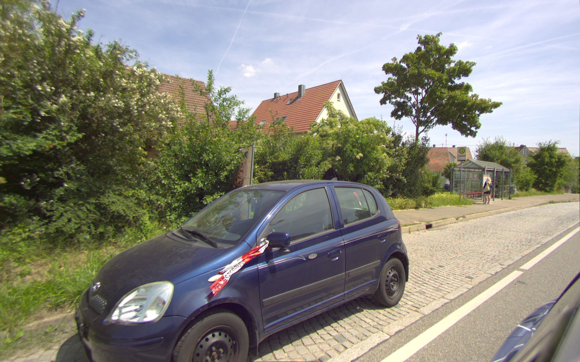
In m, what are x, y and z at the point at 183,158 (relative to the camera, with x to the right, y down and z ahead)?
(-2.20, -0.39, 6.42)

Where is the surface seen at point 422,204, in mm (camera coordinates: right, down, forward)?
(6344, 1230, 13978)

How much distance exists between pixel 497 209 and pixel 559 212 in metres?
3.56

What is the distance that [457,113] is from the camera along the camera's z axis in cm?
1466

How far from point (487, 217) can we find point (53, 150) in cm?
1493

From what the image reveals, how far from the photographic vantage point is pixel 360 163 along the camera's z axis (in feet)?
35.0

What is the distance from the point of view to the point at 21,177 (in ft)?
15.9

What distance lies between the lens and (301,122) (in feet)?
105

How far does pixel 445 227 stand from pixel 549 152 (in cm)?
3428

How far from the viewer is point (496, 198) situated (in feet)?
72.3

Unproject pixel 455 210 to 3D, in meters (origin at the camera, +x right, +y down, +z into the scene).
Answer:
(7.50, 1.42, 13.30)

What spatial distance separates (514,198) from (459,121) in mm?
12254

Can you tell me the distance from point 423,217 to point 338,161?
3805mm

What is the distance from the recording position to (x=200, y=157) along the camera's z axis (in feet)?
20.6

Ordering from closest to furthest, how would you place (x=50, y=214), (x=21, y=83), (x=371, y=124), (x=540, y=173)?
(x=21, y=83)
(x=50, y=214)
(x=371, y=124)
(x=540, y=173)

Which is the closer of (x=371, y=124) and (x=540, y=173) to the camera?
(x=371, y=124)

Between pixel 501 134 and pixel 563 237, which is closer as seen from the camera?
pixel 563 237

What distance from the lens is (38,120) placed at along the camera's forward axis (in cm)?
478

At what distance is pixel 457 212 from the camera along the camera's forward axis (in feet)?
41.8

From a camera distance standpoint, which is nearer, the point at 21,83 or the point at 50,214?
the point at 21,83

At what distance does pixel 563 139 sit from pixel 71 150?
46.2 meters

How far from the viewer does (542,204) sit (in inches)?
808

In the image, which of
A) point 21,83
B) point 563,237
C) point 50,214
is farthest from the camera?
point 563,237
